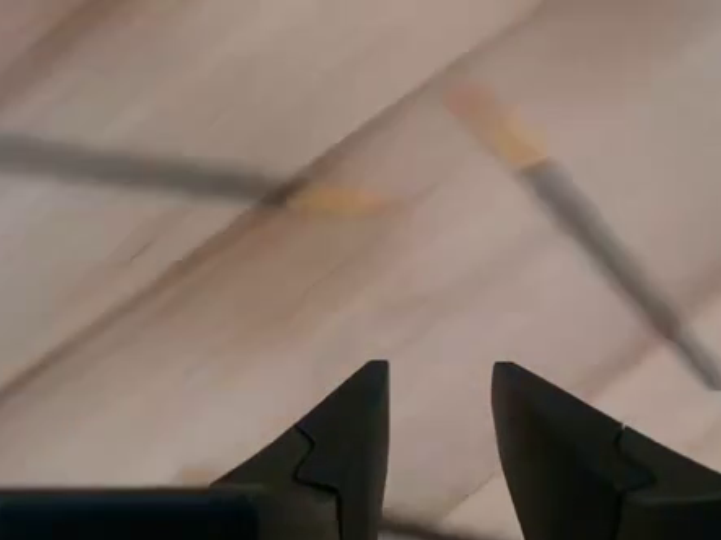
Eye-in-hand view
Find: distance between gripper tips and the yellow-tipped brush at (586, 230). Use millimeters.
Approximately 120 millimeters.
